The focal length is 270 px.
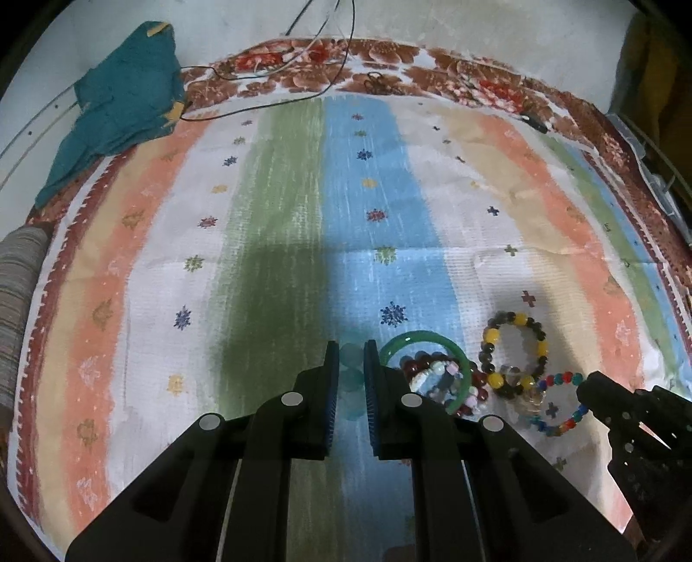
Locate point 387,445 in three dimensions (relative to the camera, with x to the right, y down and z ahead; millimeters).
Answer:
(10, 43, 62)

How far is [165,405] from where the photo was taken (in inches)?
6.38

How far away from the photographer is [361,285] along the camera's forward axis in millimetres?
230

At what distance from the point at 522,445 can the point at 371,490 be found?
0.14 metres

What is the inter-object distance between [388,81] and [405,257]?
1.671 feet

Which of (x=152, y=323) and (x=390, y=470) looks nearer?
(x=390, y=470)

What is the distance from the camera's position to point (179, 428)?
0.508 feet

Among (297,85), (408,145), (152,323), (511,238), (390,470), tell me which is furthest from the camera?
(297,85)

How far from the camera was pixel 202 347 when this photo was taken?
0.19 meters

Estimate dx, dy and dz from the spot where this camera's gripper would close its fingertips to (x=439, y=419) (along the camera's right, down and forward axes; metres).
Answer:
(0.025, 0.003, -0.065)

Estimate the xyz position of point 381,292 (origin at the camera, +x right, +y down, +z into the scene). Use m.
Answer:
(0.027, 0.006, 0.228)

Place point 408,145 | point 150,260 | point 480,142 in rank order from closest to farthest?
point 150,260 < point 408,145 < point 480,142

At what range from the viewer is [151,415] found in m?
0.16

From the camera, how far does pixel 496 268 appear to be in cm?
24.1

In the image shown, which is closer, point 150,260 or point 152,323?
point 152,323

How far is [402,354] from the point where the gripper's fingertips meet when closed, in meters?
0.08

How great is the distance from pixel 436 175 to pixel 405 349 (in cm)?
23.1

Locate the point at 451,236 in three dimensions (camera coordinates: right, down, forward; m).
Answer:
(0.104, -0.051, 0.260)

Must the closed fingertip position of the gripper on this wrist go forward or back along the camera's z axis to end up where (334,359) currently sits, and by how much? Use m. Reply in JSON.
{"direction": "back", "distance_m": 0.021}

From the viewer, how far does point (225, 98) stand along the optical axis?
17.25 inches

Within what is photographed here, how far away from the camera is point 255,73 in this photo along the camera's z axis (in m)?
0.48

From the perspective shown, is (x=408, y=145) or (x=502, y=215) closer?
(x=502, y=215)

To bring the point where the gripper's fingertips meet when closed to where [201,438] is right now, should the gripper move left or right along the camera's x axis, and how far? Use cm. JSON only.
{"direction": "left", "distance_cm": 4.0}

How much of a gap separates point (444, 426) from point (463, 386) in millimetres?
135

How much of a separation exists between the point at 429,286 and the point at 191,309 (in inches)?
8.43

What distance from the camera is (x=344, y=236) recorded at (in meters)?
0.26

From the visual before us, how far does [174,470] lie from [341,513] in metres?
0.15
